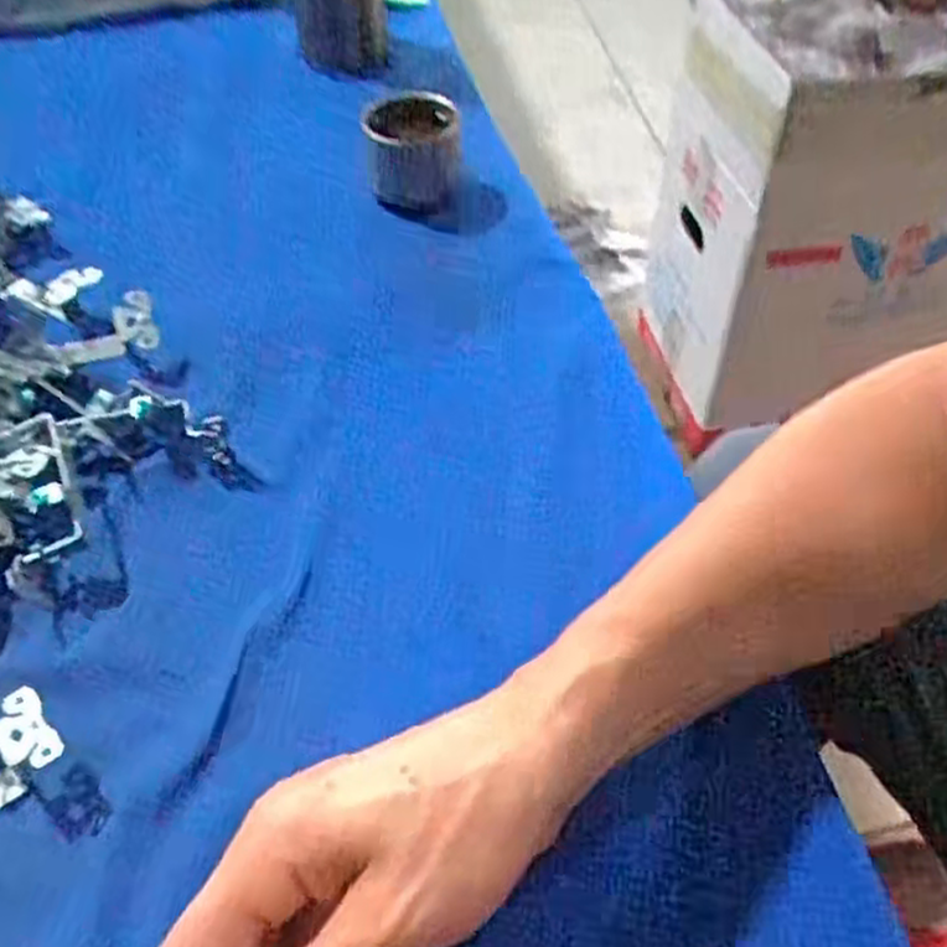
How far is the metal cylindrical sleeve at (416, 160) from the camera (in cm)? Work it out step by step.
Edge pixels: (411, 90), (410, 213)
True span ~ 7.9 cm
Span in the image = sqrt((411 - 410)**2 + (213 - 90)**2) = 123 px
Focal length ~ 920 px
Distance = focal length * true span / span in the image = 920 * 7.9 / 123 = 59.1 cm
